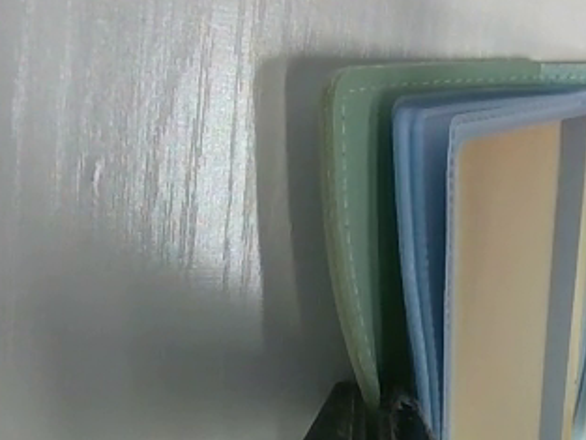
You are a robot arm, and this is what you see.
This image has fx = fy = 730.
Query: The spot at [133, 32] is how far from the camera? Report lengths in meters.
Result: ~0.110m.
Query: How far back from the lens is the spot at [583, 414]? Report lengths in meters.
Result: ~0.167m.
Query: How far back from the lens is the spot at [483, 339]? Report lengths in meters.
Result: ~0.135m.
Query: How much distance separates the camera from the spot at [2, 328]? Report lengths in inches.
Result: ~4.4in.
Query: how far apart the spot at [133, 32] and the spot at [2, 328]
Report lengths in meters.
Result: ~0.047m.
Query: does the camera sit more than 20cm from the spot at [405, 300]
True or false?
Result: False.
